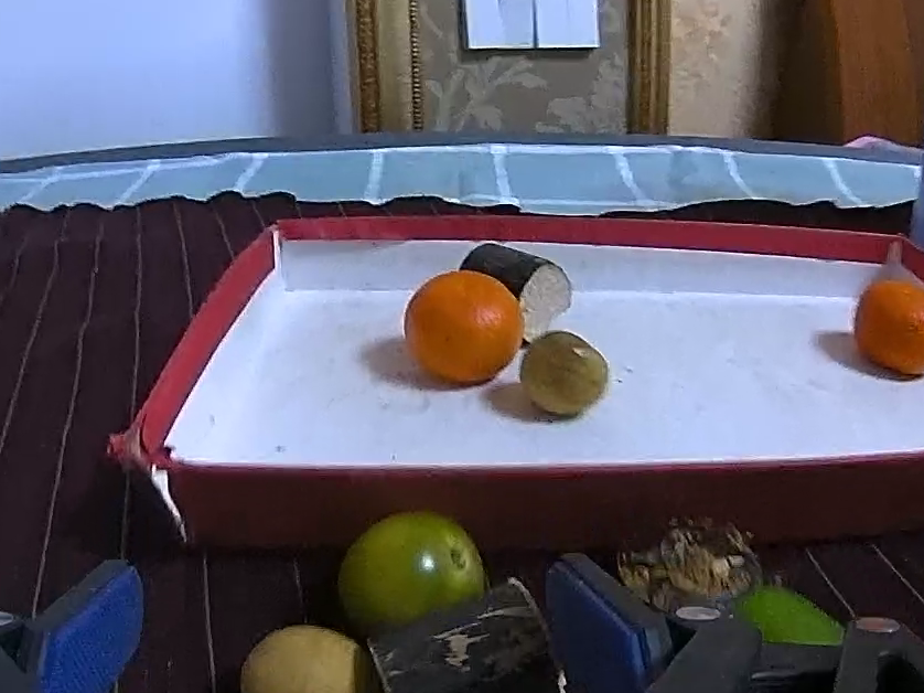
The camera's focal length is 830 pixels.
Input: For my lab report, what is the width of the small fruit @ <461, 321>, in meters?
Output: 0.04 meters
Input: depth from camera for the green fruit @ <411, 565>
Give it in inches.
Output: 7 inches
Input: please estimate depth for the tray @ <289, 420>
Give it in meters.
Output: 0.29 meters
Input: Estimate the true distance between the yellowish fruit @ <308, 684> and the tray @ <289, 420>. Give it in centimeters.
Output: 13 centimeters
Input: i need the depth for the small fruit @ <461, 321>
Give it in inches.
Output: 11 inches
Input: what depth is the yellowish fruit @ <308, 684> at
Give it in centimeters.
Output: 16 centimeters
